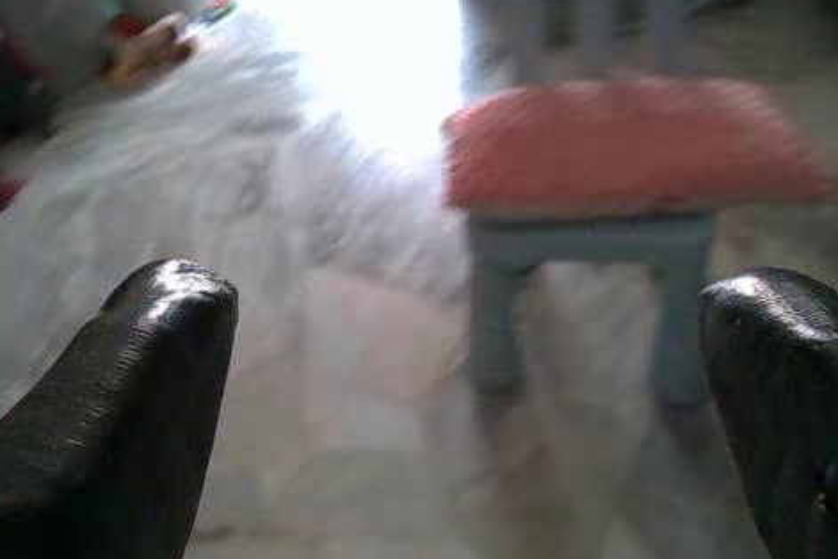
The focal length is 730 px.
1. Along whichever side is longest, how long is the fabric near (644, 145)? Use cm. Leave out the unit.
40.4
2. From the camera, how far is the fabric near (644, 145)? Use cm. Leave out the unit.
84.3
